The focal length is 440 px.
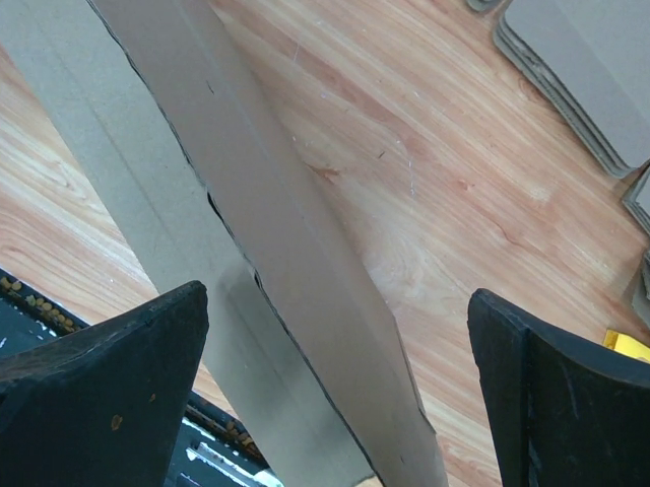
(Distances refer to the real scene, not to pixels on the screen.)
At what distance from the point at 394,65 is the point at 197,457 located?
0.351 meters

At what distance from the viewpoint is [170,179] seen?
0.503 ft

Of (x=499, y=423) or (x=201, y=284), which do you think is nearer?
(x=499, y=423)

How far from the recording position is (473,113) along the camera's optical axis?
0.345 m

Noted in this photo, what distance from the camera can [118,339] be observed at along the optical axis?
0.098 m

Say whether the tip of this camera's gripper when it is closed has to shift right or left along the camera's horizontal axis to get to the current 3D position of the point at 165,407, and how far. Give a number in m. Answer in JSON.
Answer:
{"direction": "left", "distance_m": 0.047}

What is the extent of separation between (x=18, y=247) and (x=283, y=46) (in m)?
0.253

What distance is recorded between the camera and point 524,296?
35.6 cm

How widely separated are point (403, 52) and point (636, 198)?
0.218 m

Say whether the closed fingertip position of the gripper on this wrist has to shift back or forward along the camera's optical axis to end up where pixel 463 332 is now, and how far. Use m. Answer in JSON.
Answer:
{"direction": "forward", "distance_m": 0.207}

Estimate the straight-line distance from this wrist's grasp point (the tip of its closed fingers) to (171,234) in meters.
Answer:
0.062

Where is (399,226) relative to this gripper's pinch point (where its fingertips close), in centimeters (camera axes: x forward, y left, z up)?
(20.0, -5.6, 3.1)

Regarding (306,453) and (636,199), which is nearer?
(306,453)

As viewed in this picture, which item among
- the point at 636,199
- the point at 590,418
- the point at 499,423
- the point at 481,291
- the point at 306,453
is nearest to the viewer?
the point at 590,418

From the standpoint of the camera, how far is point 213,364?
6.55 inches

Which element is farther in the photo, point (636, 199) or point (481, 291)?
point (636, 199)

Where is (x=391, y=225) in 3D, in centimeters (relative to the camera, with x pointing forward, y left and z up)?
(34.9, -5.4, 1.4)

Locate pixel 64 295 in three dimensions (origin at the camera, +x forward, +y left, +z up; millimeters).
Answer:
(346, 199, -40)

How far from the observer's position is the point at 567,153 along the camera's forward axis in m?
0.349

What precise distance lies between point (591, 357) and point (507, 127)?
1.011ft

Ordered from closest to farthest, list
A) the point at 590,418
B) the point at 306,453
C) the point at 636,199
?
the point at 590,418 → the point at 306,453 → the point at 636,199

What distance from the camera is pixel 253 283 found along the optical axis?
0.507 feet

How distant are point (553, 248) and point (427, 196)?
0.117m

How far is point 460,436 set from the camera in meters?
0.362

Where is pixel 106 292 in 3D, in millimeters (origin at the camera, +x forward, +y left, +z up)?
(346, 168, -38)

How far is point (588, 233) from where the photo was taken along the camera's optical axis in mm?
354

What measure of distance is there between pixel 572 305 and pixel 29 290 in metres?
0.438
